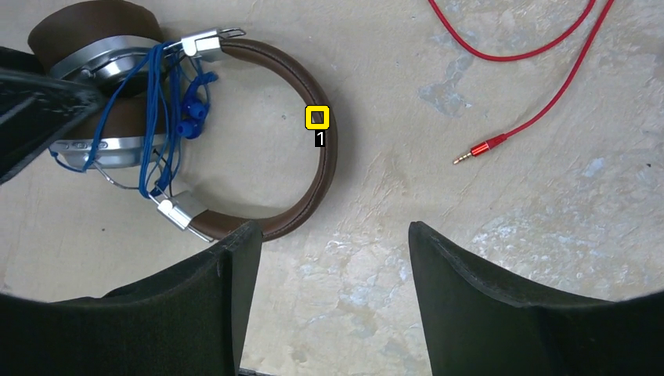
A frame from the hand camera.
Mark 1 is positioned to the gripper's left.
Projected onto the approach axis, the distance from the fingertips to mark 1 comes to 10.0 cm.
